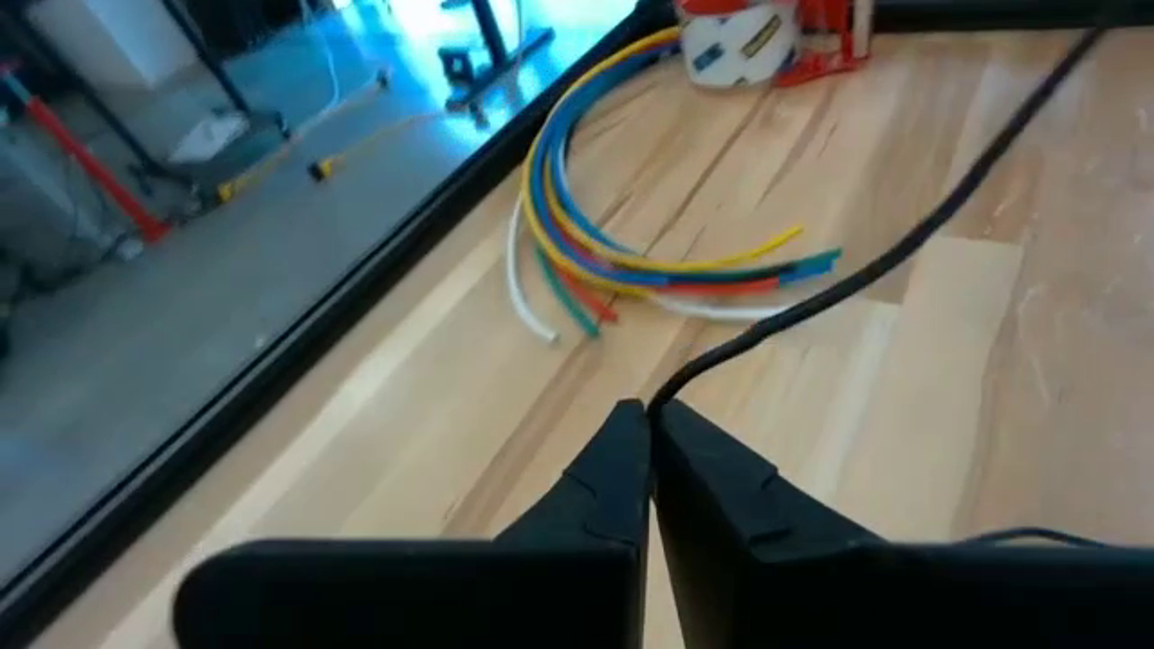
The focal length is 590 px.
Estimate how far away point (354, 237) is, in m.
2.148
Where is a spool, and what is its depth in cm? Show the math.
Pixel: (740, 33)
Edge pixels: (682, 44), (797, 44)
Span in pixels = 797 - 682 = 115 px
Physical span ≈ 8.2 cm
Distance = focal length · physical span / span in pixels = 590 · 8.2 / 115 = 42.1 cm
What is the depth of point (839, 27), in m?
0.413
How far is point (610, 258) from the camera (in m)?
0.325
